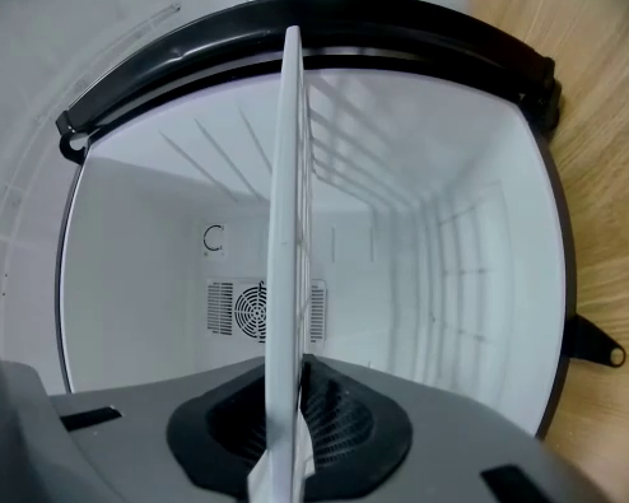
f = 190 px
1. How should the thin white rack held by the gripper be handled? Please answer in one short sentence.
It should be gripped firmly and moved slowly so that it does not scrape the compartment's walls.
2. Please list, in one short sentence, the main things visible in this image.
The image shows a grey and black gripper, a thin white rack, an open white compartment with a round vent and black edging, and a wood-grain surface.
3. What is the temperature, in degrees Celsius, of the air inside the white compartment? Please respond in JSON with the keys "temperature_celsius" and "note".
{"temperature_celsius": null, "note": "The air temperature cannot be determined from the photo."}
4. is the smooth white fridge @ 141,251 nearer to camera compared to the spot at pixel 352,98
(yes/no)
No.
